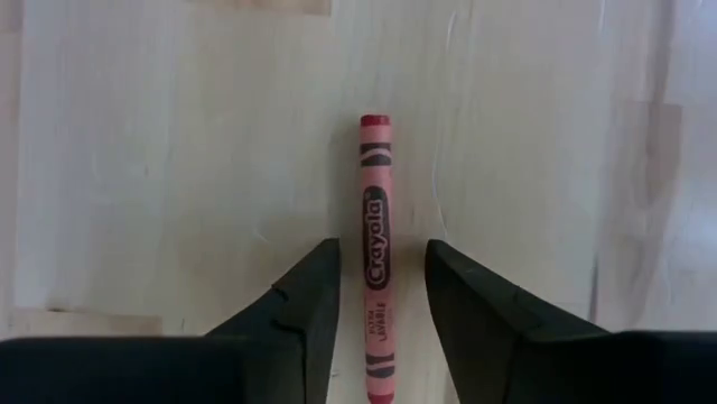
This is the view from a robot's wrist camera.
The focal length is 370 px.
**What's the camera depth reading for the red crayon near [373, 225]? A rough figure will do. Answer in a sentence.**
I'd say 4 in.

